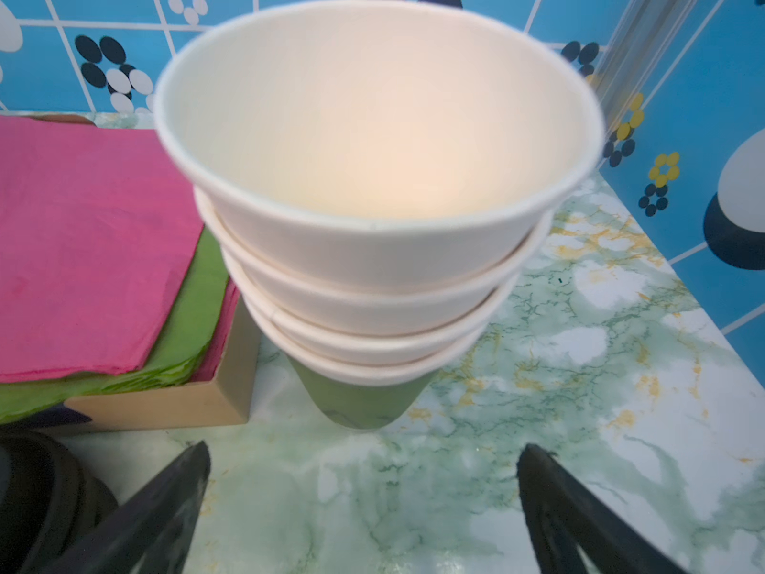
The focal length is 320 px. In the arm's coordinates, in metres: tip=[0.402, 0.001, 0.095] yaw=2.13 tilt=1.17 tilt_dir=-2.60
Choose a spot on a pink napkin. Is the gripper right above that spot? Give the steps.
Pink napkin: pixel (41, 226)
Spot straight below the gripper: (350, 502)
Offset right in the image ≈ -0.181 m
Offset up in the image ≈ 0.117 m
Image right, in the arm's axes = (cos(yaw), sin(yaw)) = (cos(2.13), sin(2.13)) = (-0.531, 0.848)
Image up, in the arm's axes = (-sin(yaw), cos(yaw)) = (-0.848, -0.531)
Move = offset right · image right + offset up · image up = -0.181 · (-0.531, 0.848) + 0.117 · (-0.848, -0.531) = (-0.003, -0.216) m
Goal = tip + move = (0.402, 0.001) + (-0.003, -0.216) = (0.399, -0.215) m
Length of the move = √((-0.003)² + (-0.216)²) = 0.216 m
Lined up (within 0.02 m)? 0.216 ≥ 0.02, so no
